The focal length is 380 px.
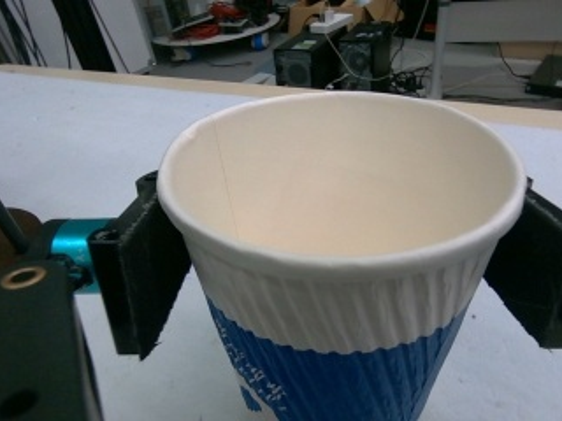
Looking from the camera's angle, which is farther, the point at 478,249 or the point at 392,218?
the point at 392,218

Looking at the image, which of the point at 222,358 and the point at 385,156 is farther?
the point at 222,358

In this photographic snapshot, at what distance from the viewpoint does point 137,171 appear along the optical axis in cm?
27.7

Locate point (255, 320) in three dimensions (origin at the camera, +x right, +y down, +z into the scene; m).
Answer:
(-0.004, 0.020, 0.068)

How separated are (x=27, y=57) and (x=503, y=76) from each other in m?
2.00

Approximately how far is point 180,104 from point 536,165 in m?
0.30

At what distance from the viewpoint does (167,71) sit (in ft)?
8.63

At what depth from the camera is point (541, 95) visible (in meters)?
1.66

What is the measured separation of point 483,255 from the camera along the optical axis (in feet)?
0.22

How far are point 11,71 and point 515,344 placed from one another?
668 millimetres

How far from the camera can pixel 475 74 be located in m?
1.93

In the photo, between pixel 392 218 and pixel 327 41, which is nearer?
pixel 392 218

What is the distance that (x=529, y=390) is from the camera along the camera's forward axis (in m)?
0.12

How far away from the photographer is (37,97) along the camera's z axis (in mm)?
438

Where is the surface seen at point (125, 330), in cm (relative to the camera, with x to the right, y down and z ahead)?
(-3.1, 2.4, 7.7)

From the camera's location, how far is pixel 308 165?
0.396ft

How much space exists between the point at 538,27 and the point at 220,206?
5.848 ft
